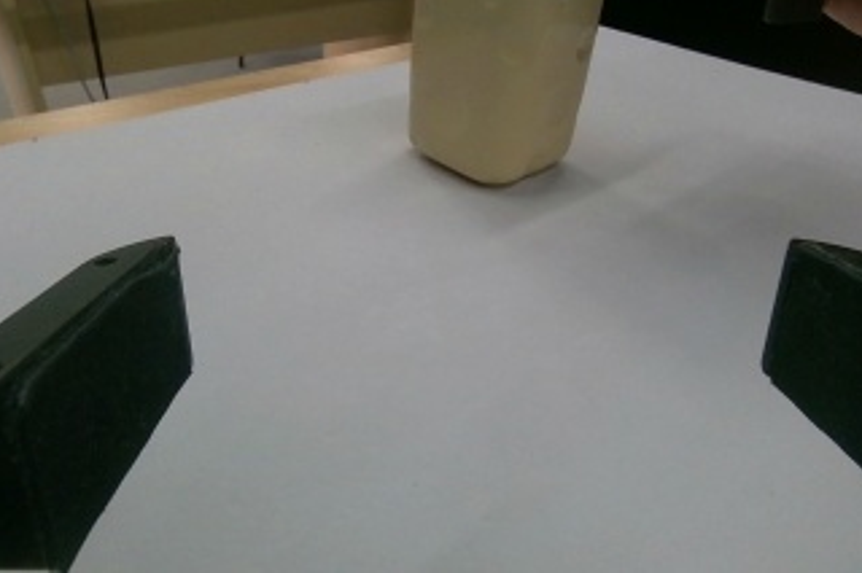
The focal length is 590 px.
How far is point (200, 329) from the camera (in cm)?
23.6
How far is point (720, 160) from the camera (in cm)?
39.5
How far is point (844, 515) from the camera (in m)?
0.183
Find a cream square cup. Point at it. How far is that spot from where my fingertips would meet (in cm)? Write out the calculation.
Where the fingertips would meet: at (467, 260), depth ≈ 11.2 cm
Cream square cup: at (505, 30), depth ≈ 28.8 cm
Ahead = object depth - fingertip depth = 28.8 - 11.2 = 17.6 cm
Right of the fingertips ≈ 3.5 cm
Down from the fingertips ≈ -11.1 cm
Straight-line distance = √(ahead² + right² + down²) = √(17.6² + 3.5² + (-11.1)²) = 21.1 cm
